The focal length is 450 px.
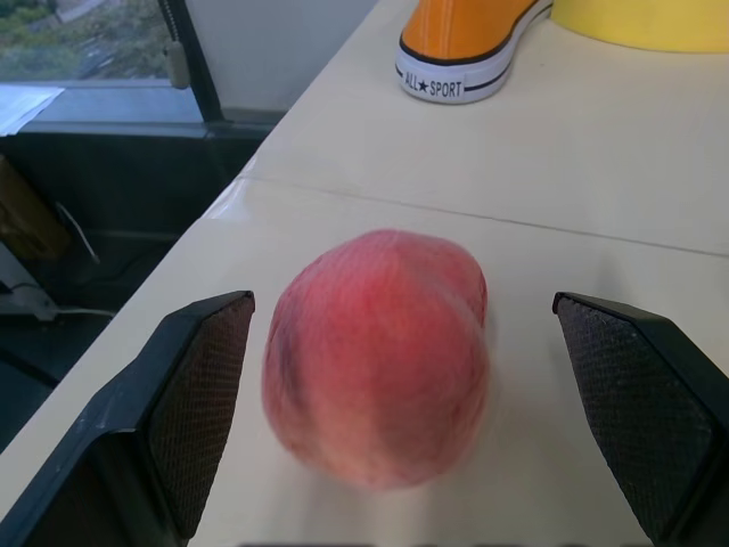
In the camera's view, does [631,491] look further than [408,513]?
No

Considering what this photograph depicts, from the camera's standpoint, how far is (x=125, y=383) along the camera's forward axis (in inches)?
2.52

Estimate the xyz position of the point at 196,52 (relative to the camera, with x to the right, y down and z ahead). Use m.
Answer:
(-0.301, -0.400, 0.801)

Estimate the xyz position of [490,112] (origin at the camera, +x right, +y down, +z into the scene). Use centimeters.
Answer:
(7.4, -9.6, 26.2)

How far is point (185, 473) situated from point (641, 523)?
72 millimetres

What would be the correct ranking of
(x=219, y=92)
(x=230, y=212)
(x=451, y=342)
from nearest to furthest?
1. (x=451, y=342)
2. (x=230, y=212)
3. (x=219, y=92)

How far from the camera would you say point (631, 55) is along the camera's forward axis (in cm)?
28.9

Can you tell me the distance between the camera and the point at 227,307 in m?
0.09

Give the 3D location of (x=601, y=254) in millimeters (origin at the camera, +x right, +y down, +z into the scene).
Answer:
(97, -8, 182)

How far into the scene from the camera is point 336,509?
124 mm

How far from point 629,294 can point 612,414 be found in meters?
0.10

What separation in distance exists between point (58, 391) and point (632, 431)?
0.18m

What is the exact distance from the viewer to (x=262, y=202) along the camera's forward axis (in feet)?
0.74

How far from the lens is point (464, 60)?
0.24m

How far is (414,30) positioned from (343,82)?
0.226ft

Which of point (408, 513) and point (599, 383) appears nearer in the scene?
point (599, 383)

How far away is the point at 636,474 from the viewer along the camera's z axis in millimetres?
72

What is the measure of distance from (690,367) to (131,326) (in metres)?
0.18

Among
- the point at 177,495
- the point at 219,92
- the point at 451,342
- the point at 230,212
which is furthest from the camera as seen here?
the point at 219,92

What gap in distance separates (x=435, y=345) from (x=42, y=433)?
0.14 metres

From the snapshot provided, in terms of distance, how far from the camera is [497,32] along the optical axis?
0.832 ft

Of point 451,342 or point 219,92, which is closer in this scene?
point 451,342

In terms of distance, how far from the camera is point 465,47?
0.24 m
